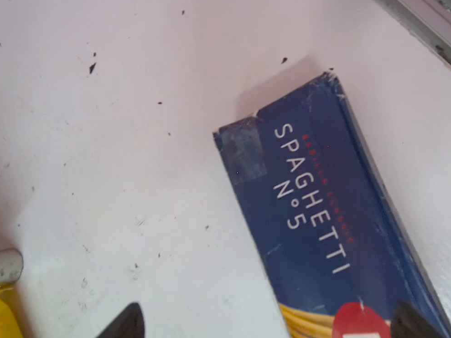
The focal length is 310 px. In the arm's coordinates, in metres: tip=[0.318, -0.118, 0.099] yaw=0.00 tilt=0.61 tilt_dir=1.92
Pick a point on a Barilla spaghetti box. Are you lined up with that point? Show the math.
Barilla spaghetti box: at (342, 269)
Spot straight below the gripper: (283, 271)
Error right in the picture ≈ 0.027 m
Error up in the picture ≈ 0.002 m
Picture right, in the arm's axes = (cos(yaw), sin(yaw)) = (cos(0.00), sin(0.00)) = (1.000, 0.000)
Picture up, in the arm's axes = (-sin(yaw), cos(yaw)) = (0.000, 1.000)
Move = error right * picture right + error up * picture up = 0.027 * (1.000, 0.000) + 0.002 * (0.000, 1.000) = (0.027, 0.002) m
New position = tip + move = (0.318, -0.118) + (0.027, 0.002) = (0.345, -0.116) m
Distance to move = sqrt(0.027^2 + 0.002^2) = 0.027 m
Lined up (within 0.02 m)? 0.027 >= 0.02, so no
